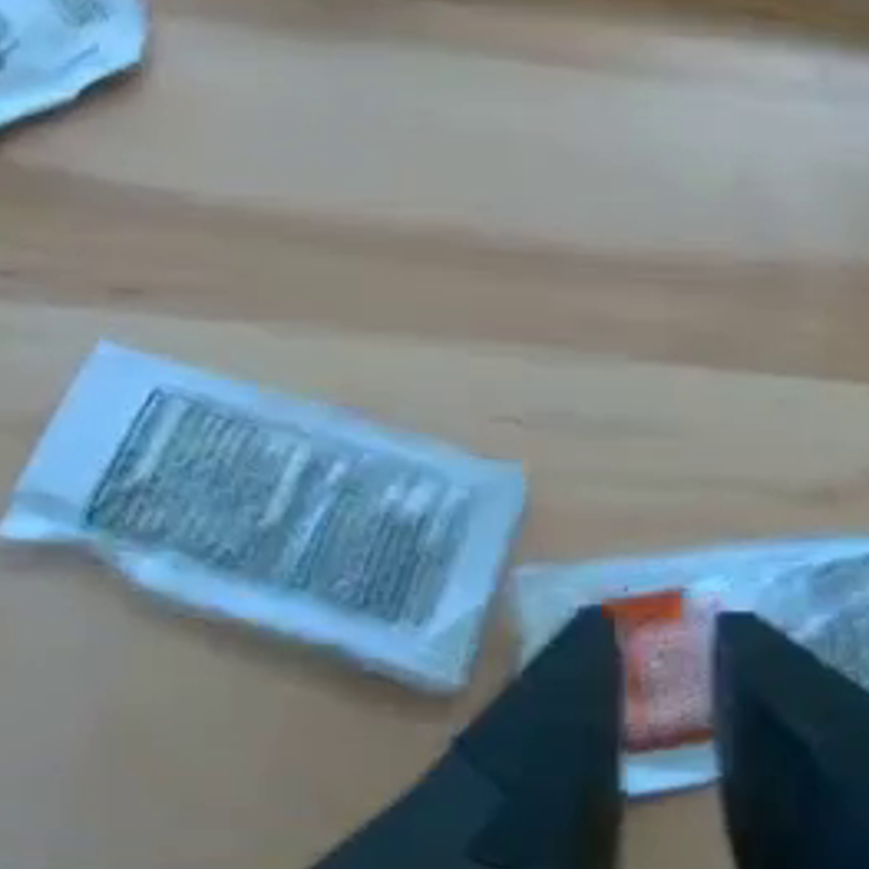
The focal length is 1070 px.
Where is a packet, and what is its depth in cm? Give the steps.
Pixel: (305, 523)
Edges: (41, 437), (493, 585)
Size in pixels = √((493 - 41)² + (585 - 437)²) = 476 px
Physical size ≈ 6.3 cm
Depth = focal length · physical size / size in pixels = 1070 · 6.3 / 476 = 14.2 cm
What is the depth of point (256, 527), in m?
0.142
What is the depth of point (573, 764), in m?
0.070
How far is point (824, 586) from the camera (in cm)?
15.3
